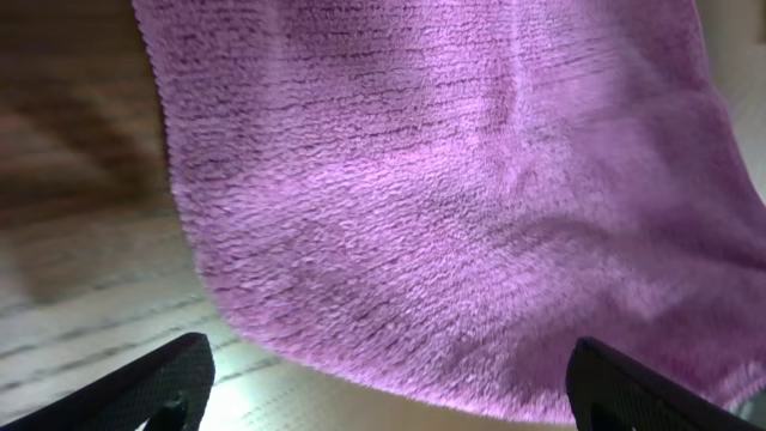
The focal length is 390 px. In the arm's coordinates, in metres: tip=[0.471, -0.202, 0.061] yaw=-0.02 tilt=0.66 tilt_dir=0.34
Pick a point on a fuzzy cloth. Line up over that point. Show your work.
Fuzzy cloth: pixel (455, 180)
Where the gripper would land: (281, 270)
Offset right in the image ≈ 0.083 m
Offset up in the image ≈ 0.029 m
Image right, in the arm's axes = (cos(yaw), sin(yaw)) = (cos(-0.02), sin(-0.02)) = (1.000, -0.020)
Image up, in the arm's axes = (-sin(yaw), cos(yaw)) = (0.020, 1.000)
Move = offset right × image right + offset up × image up = 0.083 × (1.000, -0.020) + 0.029 × (0.020, 1.000) = (0.084, 0.027) m
New position = tip + move = (0.471, -0.202) + (0.084, 0.027) = (0.555, -0.175) m
Length of the move = √(0.084² + 0.027²) = 0.088 m
Lined up before moving (within 0.02 m)? 0.088 ≥ 0.02, so no
